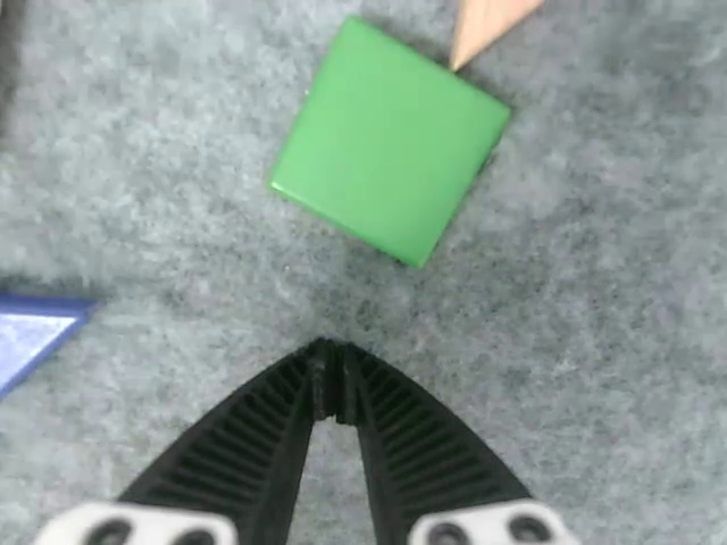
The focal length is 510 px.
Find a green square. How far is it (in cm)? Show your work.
Position in the image: (392, 141)
Edges: (337, 225), (432, 62)
Size in the image = sqrt((432 - 337)^2 + (225 - 62)^2) = 189 px
Actual size: about 3.4 cm
Depth = focal length * actual size / size in the image = 510 * 3.4 / 189 = 9.2 cm
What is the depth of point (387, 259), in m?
0.111
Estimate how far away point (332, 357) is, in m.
0.112
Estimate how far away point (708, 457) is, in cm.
12.8
